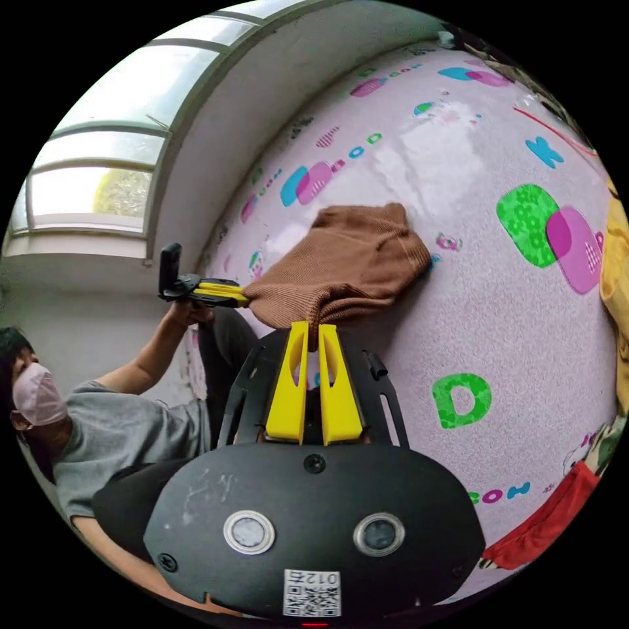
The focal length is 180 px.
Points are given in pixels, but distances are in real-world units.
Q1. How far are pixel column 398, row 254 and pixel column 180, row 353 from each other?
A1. Roughly 1842 millimeters.

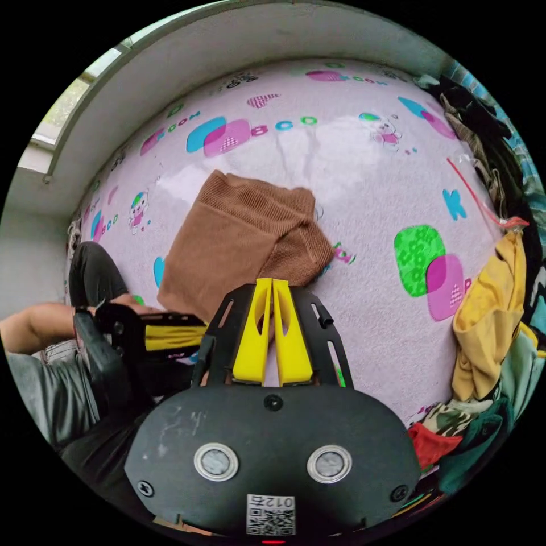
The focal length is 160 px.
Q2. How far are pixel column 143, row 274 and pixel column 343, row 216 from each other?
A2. Roughly 455 millimeters.

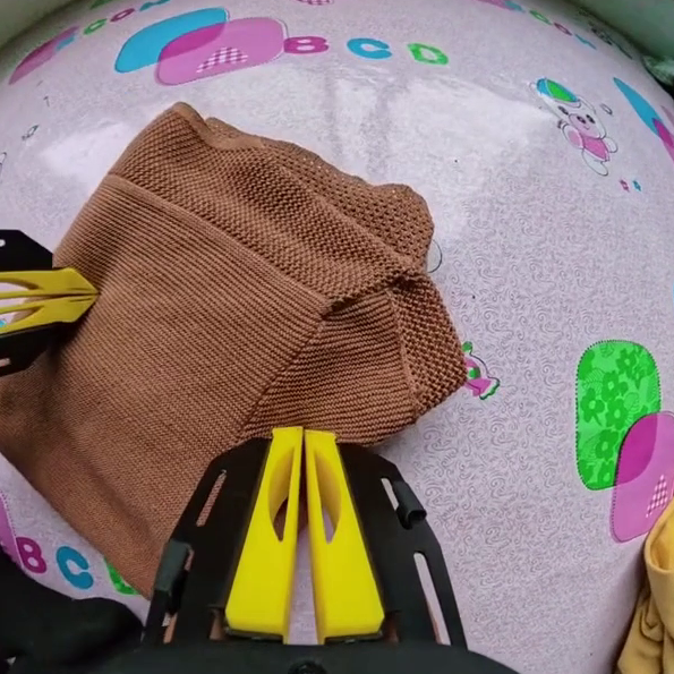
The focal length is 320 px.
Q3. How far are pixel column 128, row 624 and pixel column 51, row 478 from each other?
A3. Roughly 119 millimeters.

